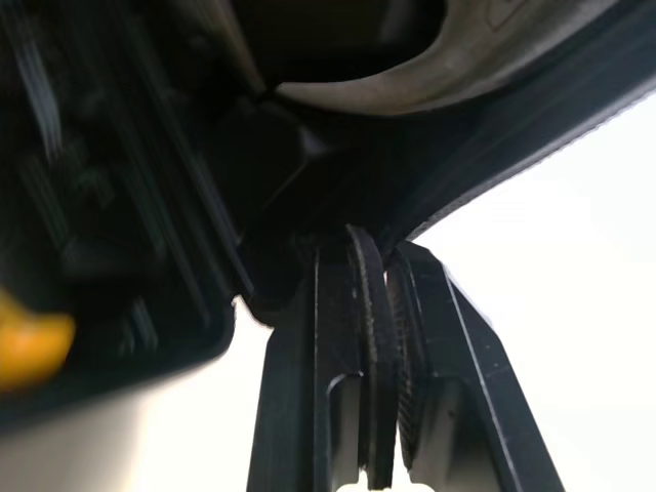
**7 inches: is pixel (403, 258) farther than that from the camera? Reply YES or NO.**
NO.

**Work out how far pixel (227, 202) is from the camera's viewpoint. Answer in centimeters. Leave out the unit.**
11.6

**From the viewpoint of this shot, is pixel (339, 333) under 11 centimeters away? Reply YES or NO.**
YES.

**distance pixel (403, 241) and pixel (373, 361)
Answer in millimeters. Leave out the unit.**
29

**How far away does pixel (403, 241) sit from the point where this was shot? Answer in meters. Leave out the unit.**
0.081

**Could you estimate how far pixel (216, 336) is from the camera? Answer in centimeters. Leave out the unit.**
10.2

